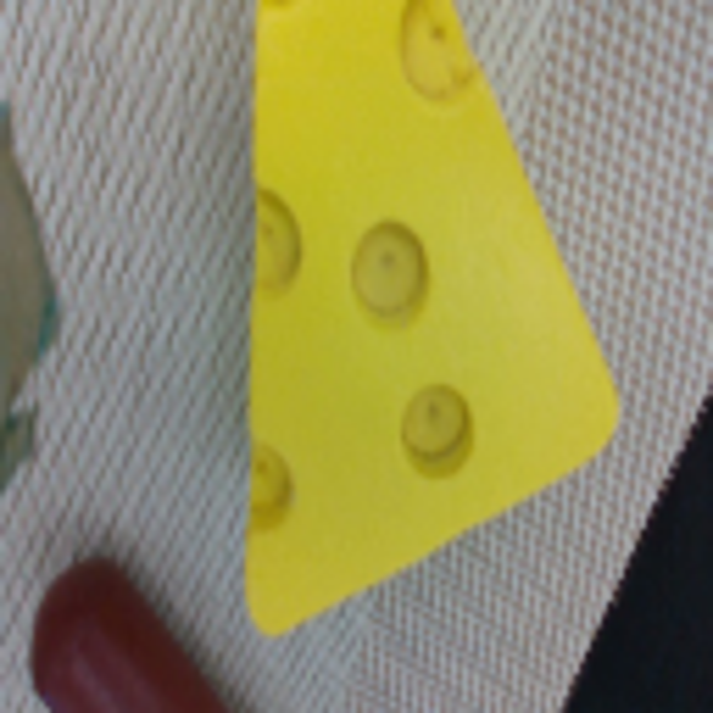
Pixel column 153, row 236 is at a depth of 0.11 m.
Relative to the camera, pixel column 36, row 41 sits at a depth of 0.10 m.
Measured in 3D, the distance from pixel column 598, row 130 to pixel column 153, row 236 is 0.07 m.
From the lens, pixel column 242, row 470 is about 0.12 m away.
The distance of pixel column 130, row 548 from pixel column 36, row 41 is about 0.06 m.
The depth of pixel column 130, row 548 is 0.12 m.
